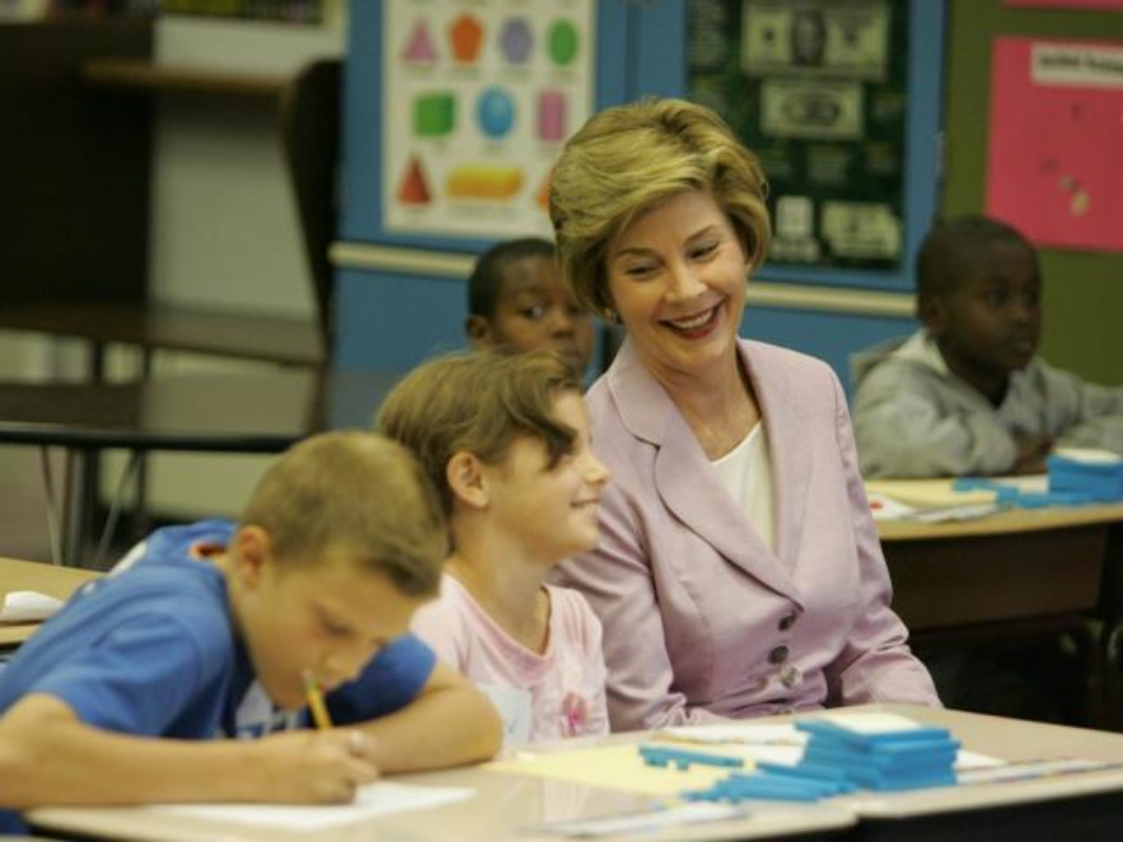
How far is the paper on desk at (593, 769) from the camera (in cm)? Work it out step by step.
Edges: (489, 767), (726, 776)
Actual size: about 22.9 cm
Size in pixels = sqrt((726 - 489)^2 + (776 - 767)^2) = 237 px
Focal length: about 4360 px
Distance = focal length * actual size / size in pixels = 4360 * 22.9 / 237 = 421.3 cm
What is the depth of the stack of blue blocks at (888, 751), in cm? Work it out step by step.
Edges: (803, 752), (956, 761)
Actual size: about 14.2 cm
Size in pixels = sqrt((956 - 803)^2 + (761 - 752)^2) = 153 px
Distance = focal length * actual size / size in pixels = 4360 * 14.2 / 153 = 404.7 cm
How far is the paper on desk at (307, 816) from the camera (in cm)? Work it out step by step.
Edges: (182, 816), (464, 789)
Actual size: about 24.1 cm
Size in pixels = sqrt((464 - 182)^2 + (816 - 789)^2) = 283 px
Distance = focal length * actual size / size in pixels = 4360 * 24.1 / 283 = 371.3 cm
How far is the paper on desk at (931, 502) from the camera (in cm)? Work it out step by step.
Edges: (869, 501), (996, 501)
Actual size: about 21.7 cm
Size in pixels = 996 - 869 = 127 px
Distance = focal length * actual size / size in pixels = 4360 * 21.7 / 127 = 745.0 cm
